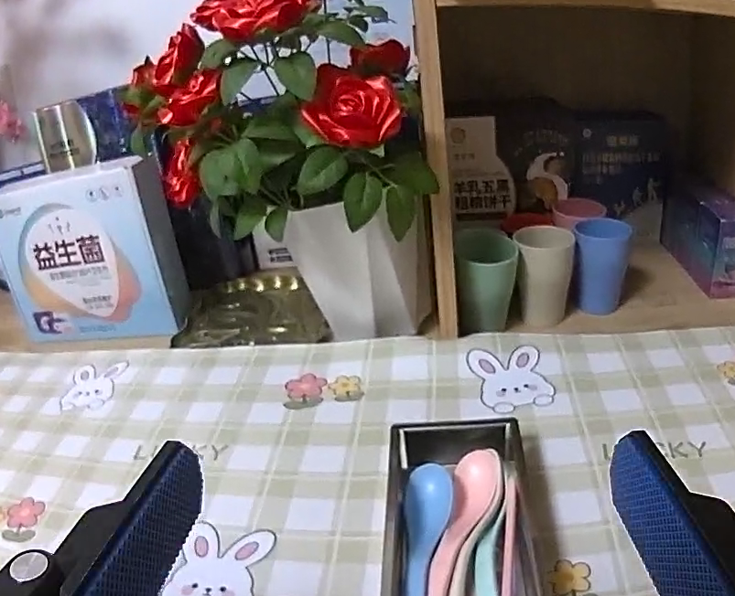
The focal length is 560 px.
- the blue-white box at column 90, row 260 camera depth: 0.688 m
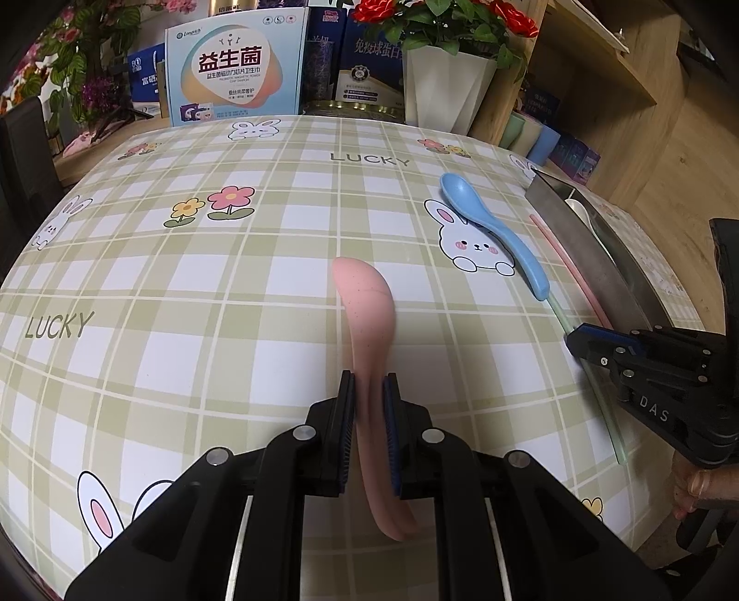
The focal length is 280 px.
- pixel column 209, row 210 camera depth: 0.195 m
